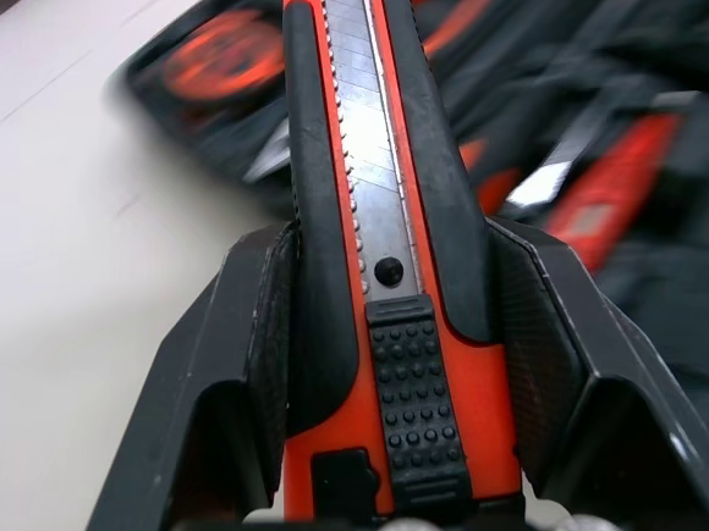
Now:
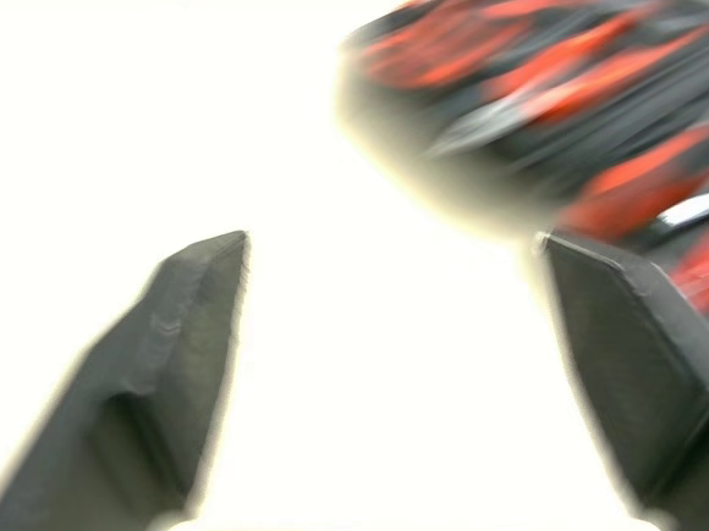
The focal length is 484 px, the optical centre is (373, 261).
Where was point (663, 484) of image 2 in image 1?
on the gripper
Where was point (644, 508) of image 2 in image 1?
on the gripper
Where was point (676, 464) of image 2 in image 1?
on the gripper
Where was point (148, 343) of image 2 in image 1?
on the gripper
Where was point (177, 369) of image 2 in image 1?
on the gripper
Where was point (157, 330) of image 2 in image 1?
on the gripper
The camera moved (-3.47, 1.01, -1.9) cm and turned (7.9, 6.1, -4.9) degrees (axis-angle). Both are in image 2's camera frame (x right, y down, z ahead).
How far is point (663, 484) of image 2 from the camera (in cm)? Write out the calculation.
Match in image 1: it moves with the camera, so can't triangulate
Depth by eye ≈ 6.4 cm
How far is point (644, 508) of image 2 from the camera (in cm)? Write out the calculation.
Match in image 1: it moves with the camera, so can't triangulate
Depth by eye ≈ 6.7 cm
